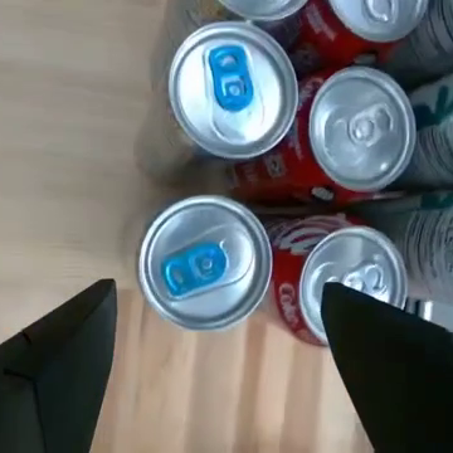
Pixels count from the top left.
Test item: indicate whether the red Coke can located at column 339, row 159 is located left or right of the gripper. Right!
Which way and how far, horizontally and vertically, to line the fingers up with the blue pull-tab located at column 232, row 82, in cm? 0 cm to the right and 5 cm up, roughly.
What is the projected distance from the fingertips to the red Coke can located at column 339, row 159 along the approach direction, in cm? Looks like 8 cm.
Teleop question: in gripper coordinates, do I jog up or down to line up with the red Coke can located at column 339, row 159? In the tool frame, pointing straight at the red Coke can located at column 339, row 159 requires the gripper to move up.
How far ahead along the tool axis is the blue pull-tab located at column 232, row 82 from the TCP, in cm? 7 cm.
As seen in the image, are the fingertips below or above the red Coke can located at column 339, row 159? In the image, the fingertips are below the red Coke can located at column 339, row 159.
